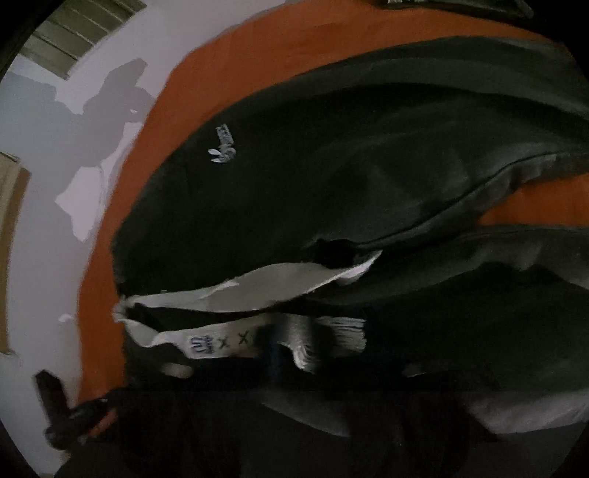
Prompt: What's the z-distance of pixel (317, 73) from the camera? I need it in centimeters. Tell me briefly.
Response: Roughly 20.4 centimetres.

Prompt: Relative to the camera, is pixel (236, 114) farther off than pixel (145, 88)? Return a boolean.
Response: false

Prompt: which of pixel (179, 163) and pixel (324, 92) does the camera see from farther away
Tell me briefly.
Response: I'd go with pixel (179, 163).

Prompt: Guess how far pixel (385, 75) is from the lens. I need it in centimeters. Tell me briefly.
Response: 17.0 centimetres from the camera.

